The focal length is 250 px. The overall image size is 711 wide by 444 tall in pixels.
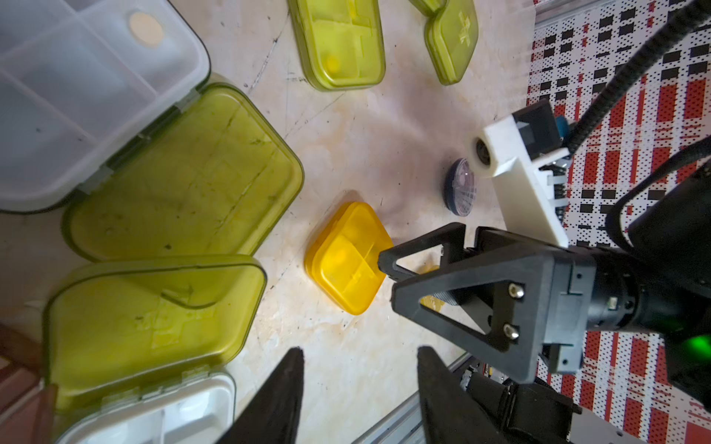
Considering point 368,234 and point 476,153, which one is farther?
point 368,234

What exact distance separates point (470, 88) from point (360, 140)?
24.7 centimetres

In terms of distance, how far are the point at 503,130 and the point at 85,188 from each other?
208mm

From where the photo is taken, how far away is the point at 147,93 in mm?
104

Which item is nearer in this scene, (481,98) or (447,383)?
(447,383)

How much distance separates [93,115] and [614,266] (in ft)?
0.89

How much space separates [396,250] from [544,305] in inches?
4.26

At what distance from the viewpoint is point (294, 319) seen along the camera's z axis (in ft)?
0.60

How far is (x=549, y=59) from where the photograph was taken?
0.63 metres

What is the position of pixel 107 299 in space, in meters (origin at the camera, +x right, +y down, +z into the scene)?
(-0.107, 0.032, 0.106)

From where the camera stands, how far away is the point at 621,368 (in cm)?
51.6

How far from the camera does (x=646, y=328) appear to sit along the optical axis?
0.16 m

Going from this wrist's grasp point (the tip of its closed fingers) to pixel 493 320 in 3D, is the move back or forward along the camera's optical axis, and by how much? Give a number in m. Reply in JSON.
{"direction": "forward", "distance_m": 0.046}

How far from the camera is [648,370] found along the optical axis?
49.1cm

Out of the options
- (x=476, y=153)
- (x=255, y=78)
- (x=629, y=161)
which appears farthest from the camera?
(x=629, y=161)

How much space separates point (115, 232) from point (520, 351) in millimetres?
199

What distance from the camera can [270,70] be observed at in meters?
0.15

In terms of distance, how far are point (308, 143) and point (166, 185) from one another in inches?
3.50

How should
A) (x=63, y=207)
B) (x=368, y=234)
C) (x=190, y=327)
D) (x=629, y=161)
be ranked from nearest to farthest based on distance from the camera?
(x=63, y=207)
(x=190, y=327)
(x=368, y=234)
(x=629, y=161)

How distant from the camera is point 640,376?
0.50 metres

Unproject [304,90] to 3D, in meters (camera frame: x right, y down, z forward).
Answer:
(-0.038, -0.083, 0.173)

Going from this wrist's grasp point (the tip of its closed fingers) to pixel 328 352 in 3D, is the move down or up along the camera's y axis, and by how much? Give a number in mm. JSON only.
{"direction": "down", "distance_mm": 54}

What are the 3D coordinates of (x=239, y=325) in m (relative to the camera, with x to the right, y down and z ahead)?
(-0.067, 0.056, 0.140)

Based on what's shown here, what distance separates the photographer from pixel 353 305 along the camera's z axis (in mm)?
200

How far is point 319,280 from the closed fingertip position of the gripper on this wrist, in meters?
0.09

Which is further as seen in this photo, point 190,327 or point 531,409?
point 531,409

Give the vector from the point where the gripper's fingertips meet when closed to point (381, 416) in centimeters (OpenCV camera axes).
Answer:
(2.5, 15.3, 18.0)
